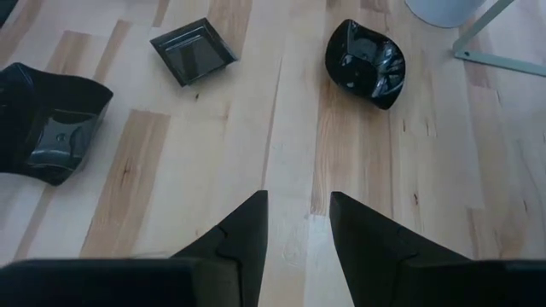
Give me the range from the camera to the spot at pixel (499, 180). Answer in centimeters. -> 28.2 centimeters
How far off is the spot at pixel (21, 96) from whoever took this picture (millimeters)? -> 220 millimeters
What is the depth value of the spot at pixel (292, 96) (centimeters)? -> 28.5 centimeters
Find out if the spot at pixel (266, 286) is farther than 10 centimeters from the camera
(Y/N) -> Y
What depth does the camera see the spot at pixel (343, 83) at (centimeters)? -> 27.1 centimeters
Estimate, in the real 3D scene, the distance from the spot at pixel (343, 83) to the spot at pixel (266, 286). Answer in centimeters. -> 19.7 centimeters
